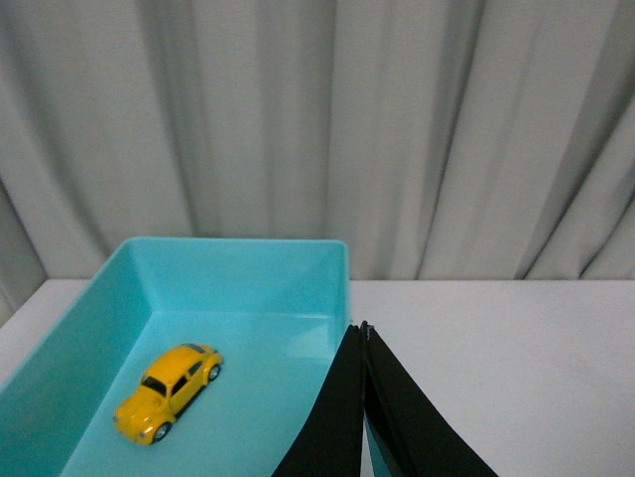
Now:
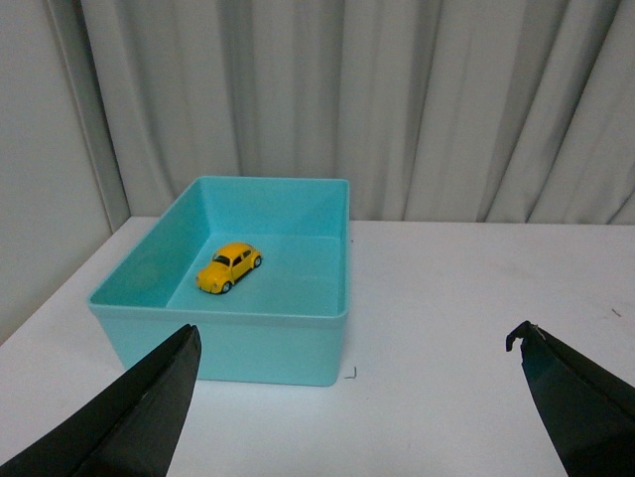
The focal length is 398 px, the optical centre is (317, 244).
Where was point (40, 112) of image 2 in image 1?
out of view
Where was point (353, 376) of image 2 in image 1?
hidden
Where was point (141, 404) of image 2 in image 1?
on the gripper
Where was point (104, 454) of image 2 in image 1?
on the gripper
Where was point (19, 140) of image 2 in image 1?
out of view
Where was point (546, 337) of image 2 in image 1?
on the gripper
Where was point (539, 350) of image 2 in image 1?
on the gripper
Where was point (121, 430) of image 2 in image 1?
on the gripper
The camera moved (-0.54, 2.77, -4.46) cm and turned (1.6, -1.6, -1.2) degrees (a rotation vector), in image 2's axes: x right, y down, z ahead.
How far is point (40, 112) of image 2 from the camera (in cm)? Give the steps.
In image 1: out of view, so can't triangulate
Depth by eye ≈ 50.2 cm
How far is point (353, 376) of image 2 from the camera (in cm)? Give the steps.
In image 1: hidden, so can't triangulate
Depth by eye ≈ 40.7 cm
